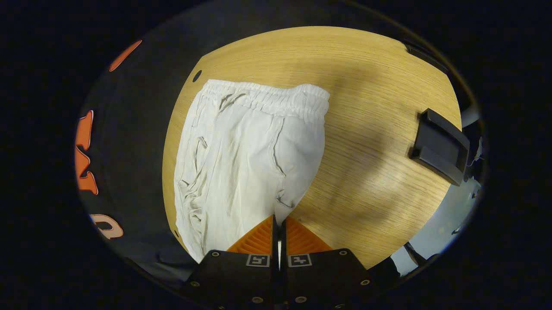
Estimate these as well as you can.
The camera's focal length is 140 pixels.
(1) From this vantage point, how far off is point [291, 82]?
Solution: Around 6 in.
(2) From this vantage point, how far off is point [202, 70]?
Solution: Around 13 in.
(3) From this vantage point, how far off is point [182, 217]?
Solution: Around 13 in.
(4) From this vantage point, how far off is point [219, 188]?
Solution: Around 8 in.
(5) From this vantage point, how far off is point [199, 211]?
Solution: Around 9 in.
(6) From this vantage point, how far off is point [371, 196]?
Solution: Around 4 in.
